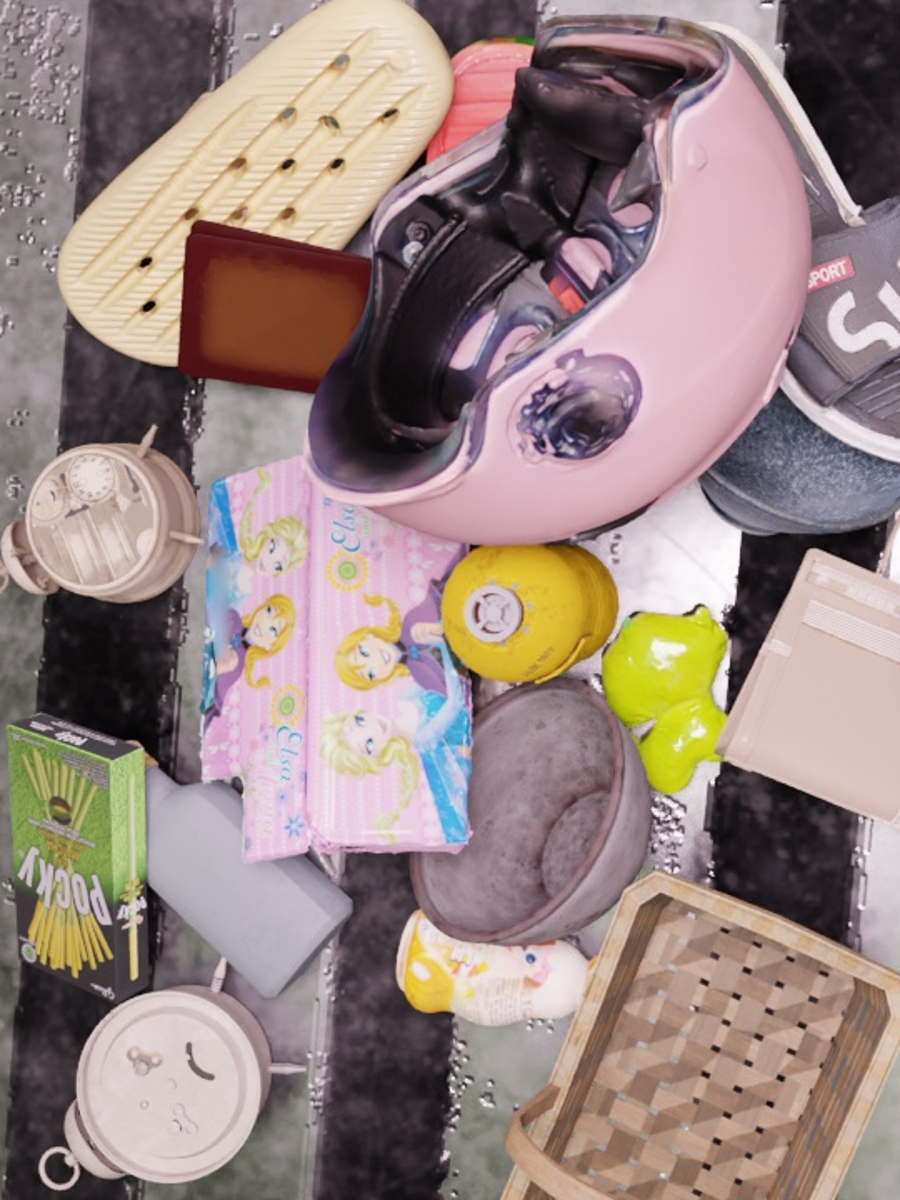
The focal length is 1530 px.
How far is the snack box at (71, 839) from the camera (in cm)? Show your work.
Edges: (78, 725), (82, 988)
True span ≈ 14.8 cm
Span in the image = sqrt((82 - 78)^2 + (988 - 725)^2) = 263 px
Distance = focal length * true span / span in the image = 1530 * 14.8 / 263 = 86.1 cm
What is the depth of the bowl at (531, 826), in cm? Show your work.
Edges: (531, 684), (531, 944)
True span ≈ 13.6 cm
Span in the image = 944 - 684 = 260 px
Distance = focal length * true span / span in the image = 1530 * 13.6 / 260 = 80.0 cm
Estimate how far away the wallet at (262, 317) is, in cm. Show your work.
Edges: (182, 283), (362, 313)
True span ≈ 9.9 cm
Span in the image = sqrt((362 - 182)^2 + (313 - 283)^2) = 182 px
Distance = focal length * true span / span in the image = 1530 * 9.9 / 182 = 83.2 cm
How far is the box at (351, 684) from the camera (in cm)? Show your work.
Edges: (300, 456), (300, 853)
True span ≈ 20.9 cm
Span in the image = 853 - 456 = 397 px
Distance = focal length * true span / span in the image = 1530 * 20.9 / 397 = 80.5 cm
